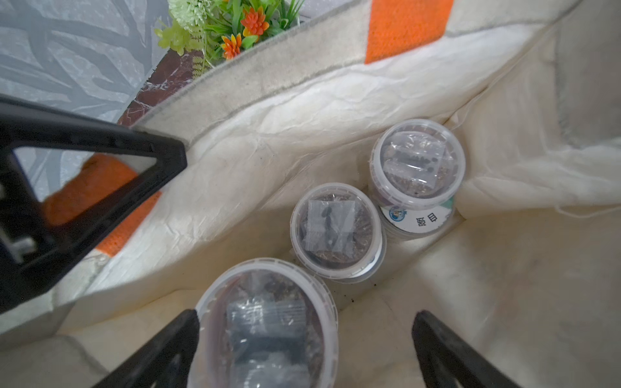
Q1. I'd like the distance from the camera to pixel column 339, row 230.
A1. Close to 16.9 centimeters.

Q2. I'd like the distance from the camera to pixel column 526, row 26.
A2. Close to 10.3 centimeters.

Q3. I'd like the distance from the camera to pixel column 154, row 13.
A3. Close to 47.3 centimeters.

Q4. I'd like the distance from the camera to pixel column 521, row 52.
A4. Close to 11.3 centimeters.

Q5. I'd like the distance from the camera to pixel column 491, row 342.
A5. Close to 17.0 centimeters.

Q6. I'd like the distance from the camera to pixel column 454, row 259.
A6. Close to 25.2 centimeters.

